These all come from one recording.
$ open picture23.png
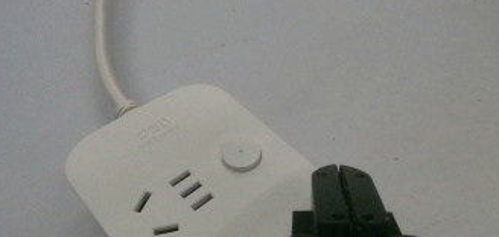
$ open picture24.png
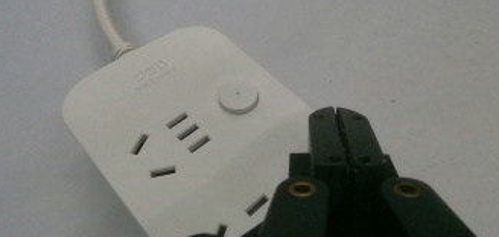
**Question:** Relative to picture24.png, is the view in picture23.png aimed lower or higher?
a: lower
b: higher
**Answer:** b

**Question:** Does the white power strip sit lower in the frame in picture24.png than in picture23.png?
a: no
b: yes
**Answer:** a

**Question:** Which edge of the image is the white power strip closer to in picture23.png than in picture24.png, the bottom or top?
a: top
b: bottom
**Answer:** b

